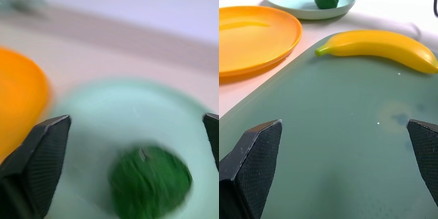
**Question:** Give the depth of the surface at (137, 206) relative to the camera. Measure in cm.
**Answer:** 10.7 centimetres.

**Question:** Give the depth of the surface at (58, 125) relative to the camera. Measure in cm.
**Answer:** 8.4 centimetres.

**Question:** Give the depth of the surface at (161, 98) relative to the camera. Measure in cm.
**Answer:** 23.7 centimetres.

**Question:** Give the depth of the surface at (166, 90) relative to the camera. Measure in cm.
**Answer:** 24.1 centimetres.

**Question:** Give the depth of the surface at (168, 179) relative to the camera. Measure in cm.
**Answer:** 11.1 centimetres.

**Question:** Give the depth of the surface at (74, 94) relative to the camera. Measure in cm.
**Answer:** 20.7 centimetres.

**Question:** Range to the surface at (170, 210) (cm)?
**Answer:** 11.0 centimetres.

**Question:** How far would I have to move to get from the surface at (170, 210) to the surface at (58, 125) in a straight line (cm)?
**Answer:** 8.7 centimetres.

